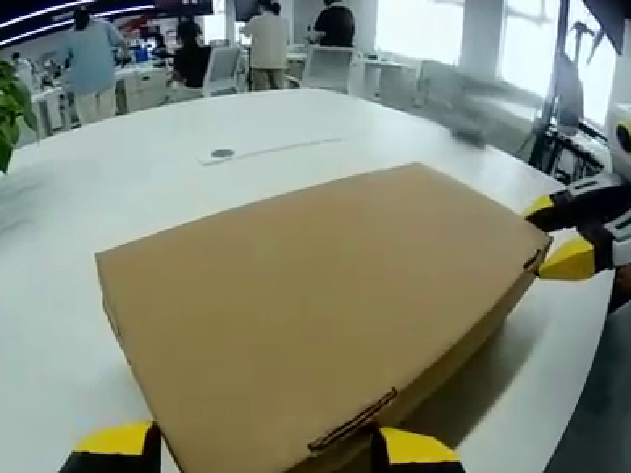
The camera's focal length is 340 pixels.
The shoe box at pixel column 326, row 305 is at a depth of 142 millimeters.
The direct distance between pixel column 526, row 346 and the shoe box at pixel column 326, row 305 works out to 231 millimeters.
The range from the camera to pixel column 39, row 79 is 3399 millimeters.
